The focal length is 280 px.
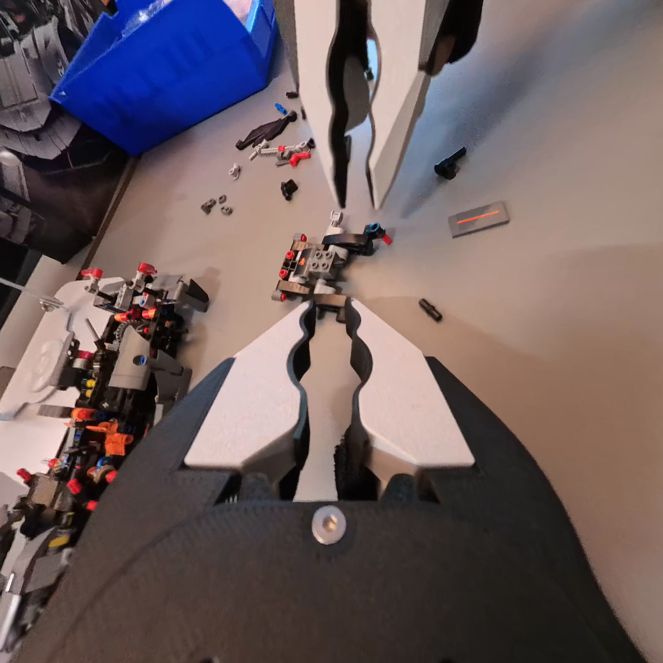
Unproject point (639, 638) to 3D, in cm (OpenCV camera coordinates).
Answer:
(11.0, 11.0, 9.9)

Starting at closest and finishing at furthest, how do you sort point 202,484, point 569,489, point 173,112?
point 202,484 < point 569,489 < point 173,112

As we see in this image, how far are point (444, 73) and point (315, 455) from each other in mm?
320

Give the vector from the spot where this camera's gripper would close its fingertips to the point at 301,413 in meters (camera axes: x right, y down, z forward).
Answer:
(-0.008, 0.038, -0.077)

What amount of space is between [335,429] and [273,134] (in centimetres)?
31.5

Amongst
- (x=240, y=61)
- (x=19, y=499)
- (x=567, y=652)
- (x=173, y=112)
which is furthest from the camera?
(x=173, y=112)

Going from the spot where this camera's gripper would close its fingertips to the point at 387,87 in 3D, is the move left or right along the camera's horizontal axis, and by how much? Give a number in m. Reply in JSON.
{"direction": "right", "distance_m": 0.027}

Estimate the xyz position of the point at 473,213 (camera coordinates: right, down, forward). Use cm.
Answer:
(9.1, -7.6, 17.9)

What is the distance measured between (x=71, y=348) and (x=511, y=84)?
40.8 cm

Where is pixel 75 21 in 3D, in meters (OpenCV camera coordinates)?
(-0.373, -0.453, 0.406)

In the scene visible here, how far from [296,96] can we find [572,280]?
1.109ft

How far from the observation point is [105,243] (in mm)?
390

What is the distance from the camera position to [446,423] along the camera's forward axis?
0.072 meters

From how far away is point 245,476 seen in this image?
2.41 inches

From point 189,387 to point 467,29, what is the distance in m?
0.292

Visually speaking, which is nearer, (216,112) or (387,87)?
(387,87)

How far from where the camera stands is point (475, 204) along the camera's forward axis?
0.184 meters

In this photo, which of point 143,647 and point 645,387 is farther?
point 645,387

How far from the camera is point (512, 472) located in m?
0.061

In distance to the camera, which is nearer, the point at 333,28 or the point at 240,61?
the point at 333,28

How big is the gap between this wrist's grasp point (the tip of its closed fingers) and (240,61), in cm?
36.3

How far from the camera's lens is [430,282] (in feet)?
0.584

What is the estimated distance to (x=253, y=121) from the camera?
13.35 inches

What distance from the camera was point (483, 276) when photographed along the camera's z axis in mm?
166

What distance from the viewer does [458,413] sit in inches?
2.93

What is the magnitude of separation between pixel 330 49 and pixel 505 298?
158mm

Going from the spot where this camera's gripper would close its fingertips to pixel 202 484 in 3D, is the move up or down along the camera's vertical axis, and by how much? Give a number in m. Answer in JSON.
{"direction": "down", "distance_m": 0.048}
